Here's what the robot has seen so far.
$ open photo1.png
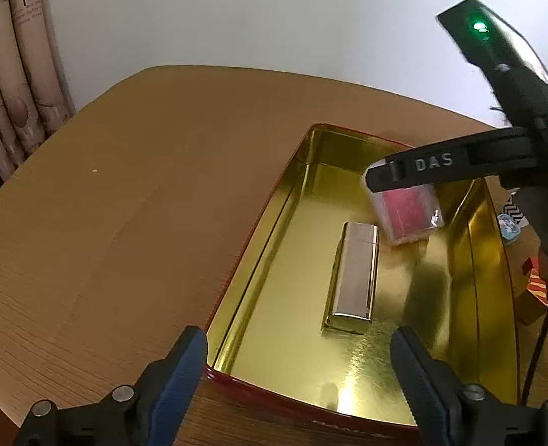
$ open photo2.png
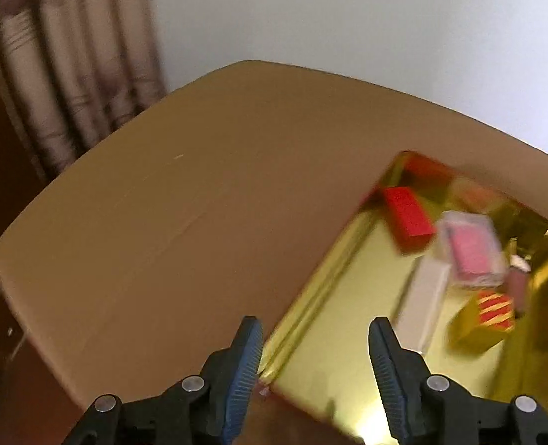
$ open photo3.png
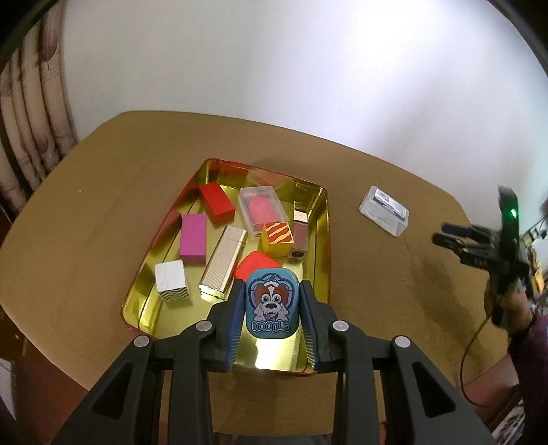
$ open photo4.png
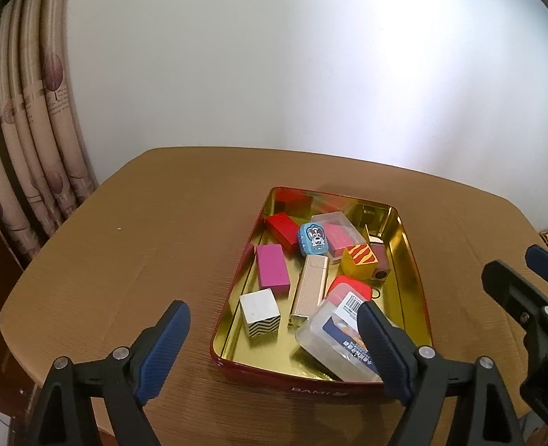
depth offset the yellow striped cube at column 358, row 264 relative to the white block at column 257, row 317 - 5 cm
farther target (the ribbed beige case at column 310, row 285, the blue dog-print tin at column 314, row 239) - the blue dog-print tin
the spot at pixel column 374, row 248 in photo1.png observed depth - 21 cm
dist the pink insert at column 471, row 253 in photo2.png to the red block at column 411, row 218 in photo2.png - 6 cm
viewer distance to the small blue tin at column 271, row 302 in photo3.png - 11 cm
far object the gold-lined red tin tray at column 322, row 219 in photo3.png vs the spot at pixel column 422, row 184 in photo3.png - the spot at pixel column 422, row 184 in photo3.png
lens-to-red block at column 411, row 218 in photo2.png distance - 24 cm
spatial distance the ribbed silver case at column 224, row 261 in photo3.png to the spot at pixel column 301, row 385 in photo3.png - 16 cm
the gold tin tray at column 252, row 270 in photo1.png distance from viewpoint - 19 cm
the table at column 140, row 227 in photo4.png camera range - 32 cm
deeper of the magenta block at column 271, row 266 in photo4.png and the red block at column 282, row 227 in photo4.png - the red block
